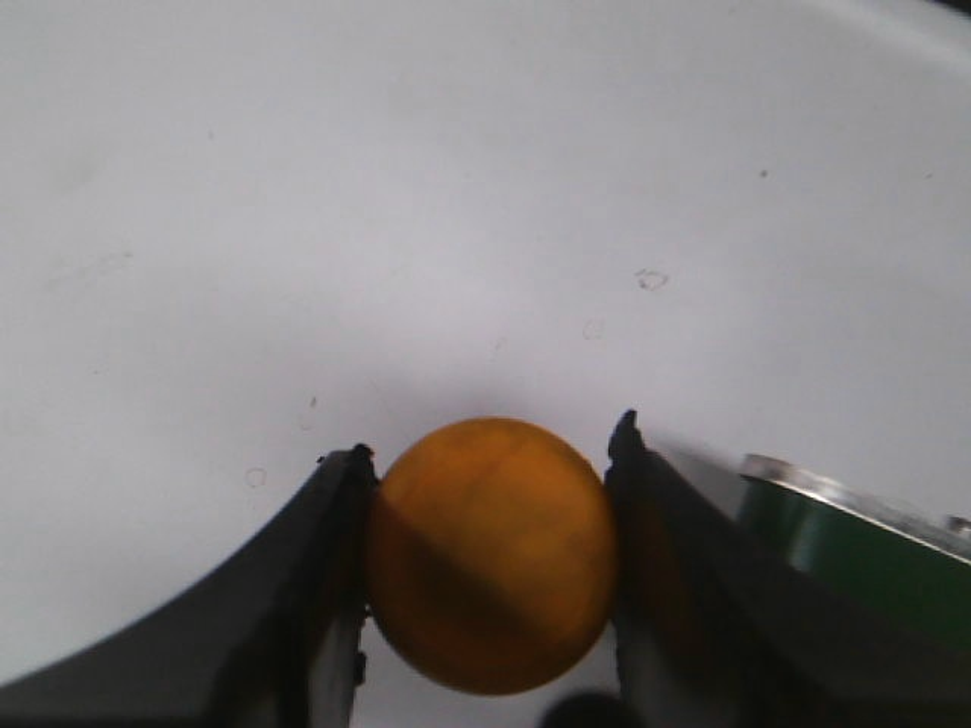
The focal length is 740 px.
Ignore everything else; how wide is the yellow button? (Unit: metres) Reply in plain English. Measured across, the yellow button comes to 0.037 m.
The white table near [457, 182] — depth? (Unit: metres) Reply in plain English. Along the camera's viewing axis, the white table is 0.223 m out.
